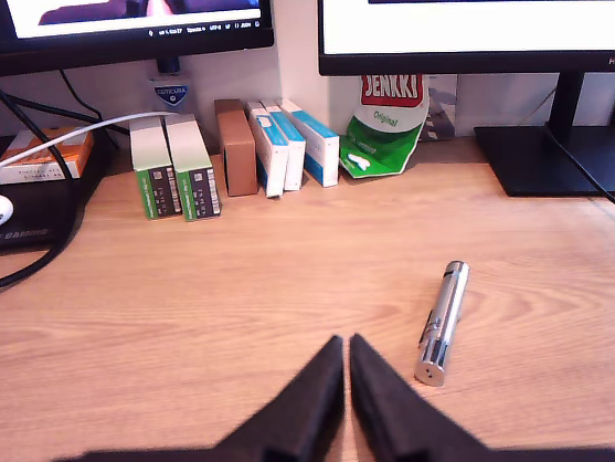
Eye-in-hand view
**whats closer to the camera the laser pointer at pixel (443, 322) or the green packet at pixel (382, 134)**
The laser pointer, by the look of it.

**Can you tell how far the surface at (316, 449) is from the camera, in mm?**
Depth: 85 millimeters.

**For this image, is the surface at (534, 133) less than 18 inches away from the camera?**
nope

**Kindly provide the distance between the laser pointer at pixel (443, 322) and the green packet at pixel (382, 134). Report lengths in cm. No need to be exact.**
I get 33 centimeters.

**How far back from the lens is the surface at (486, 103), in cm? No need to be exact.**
It's about 62 centimeters away.

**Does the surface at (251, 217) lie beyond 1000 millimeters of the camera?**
nope

